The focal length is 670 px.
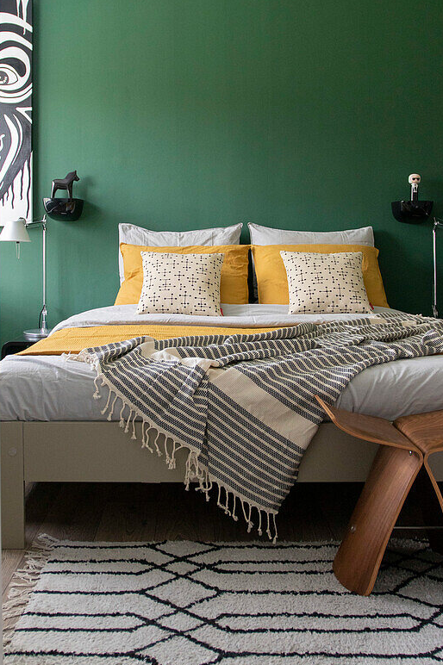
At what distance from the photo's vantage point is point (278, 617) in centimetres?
181

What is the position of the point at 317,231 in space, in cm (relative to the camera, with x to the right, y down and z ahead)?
(62, -66, 428)

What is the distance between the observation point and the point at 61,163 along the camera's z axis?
13.7 feet

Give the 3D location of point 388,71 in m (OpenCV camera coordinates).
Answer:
(1.07, -1.68, 4.21)

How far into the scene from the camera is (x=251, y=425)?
216cm

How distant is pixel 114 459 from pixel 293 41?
3128 mm

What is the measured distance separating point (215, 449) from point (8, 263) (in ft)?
8.57

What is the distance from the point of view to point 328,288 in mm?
3554

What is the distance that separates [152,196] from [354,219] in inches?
51.9

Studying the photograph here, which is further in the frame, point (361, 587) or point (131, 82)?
point (131, 82)

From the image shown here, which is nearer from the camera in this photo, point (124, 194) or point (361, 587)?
point (361, 587)

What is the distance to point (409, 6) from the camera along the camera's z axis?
418cm

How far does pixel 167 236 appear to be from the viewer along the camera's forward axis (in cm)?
404

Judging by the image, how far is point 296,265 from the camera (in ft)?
12.0

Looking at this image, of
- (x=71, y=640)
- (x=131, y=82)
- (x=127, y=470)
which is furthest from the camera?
(x=131, y=82)

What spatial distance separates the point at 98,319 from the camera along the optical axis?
10.5ft

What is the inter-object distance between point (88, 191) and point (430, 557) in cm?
302

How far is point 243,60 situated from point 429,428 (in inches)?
117

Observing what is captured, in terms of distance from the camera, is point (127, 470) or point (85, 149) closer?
point (127, 470)

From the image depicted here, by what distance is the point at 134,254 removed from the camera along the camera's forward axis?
3881mm

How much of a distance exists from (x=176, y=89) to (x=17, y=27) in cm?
108

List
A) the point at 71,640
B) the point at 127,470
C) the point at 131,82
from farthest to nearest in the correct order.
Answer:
1. the point at 131,82
2. the point at 127,470
3. the point at 71,640

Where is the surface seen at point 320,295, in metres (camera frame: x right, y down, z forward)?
(0.52, -0.20, 3.53)
